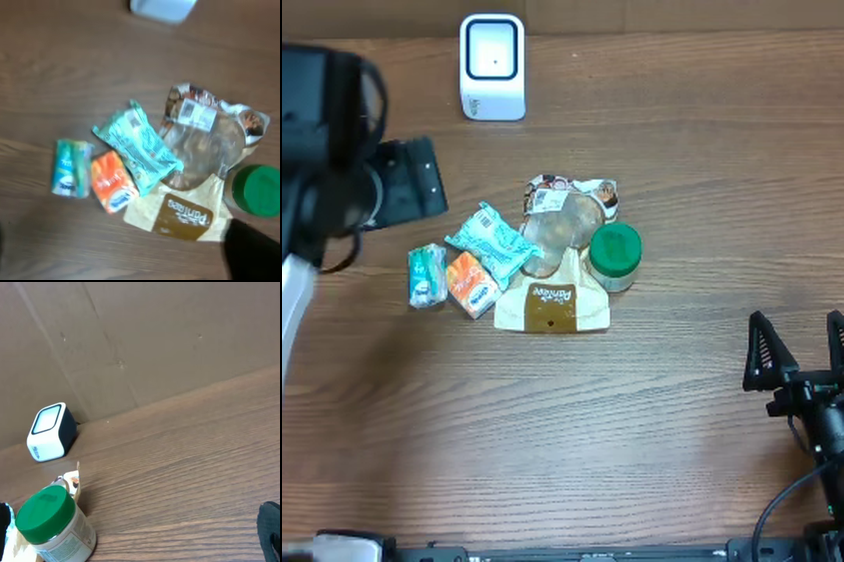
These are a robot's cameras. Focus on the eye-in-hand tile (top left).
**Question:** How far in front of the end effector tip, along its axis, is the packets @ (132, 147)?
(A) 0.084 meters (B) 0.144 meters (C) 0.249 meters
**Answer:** (C)

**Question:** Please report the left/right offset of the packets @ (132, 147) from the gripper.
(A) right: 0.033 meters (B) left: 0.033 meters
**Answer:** (A)

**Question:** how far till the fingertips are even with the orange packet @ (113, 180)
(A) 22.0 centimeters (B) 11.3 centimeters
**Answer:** (A)

